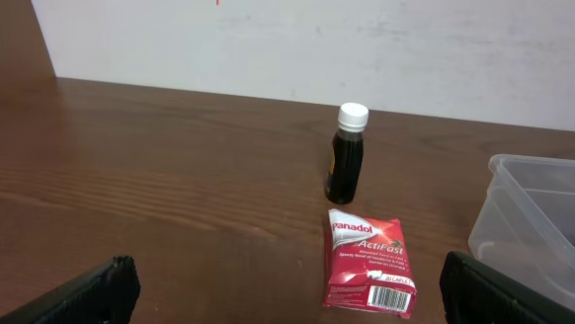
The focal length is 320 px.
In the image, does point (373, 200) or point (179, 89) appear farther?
point (179, 89)

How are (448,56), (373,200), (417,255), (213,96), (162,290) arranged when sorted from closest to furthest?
(162,290) < (417,255) < (373,200) < (448,56) < (213,96)

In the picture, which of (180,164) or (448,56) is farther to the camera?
(448,56)

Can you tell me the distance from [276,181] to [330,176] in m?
0.074

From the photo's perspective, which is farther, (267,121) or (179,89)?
(179,89)

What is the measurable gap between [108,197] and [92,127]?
187mm

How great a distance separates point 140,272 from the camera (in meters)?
0.281

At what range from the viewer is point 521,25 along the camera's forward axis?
0.477 m

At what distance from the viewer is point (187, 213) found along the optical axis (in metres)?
0.346

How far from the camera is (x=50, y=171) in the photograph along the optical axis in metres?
0.393

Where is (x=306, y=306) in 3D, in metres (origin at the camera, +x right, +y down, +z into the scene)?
(0.016, 0.119, 0.264)

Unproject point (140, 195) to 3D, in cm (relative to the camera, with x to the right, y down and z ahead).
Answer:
(-16.9, 3.8, 36.6)

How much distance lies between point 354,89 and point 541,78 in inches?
11.61

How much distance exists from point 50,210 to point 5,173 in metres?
0.112

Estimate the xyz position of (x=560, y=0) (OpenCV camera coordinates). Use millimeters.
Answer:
(387, -229, 454)

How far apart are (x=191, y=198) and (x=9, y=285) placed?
0.565ft

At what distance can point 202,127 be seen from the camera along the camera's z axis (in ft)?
1.666

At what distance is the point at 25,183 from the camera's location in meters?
0.370

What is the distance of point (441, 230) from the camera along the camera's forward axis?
0.347m

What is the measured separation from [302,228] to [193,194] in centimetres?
13.5

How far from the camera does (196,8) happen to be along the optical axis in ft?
1.752

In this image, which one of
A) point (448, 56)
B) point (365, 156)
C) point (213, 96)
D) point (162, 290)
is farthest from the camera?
point (213, 96)

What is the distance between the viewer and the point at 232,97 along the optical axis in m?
0.616
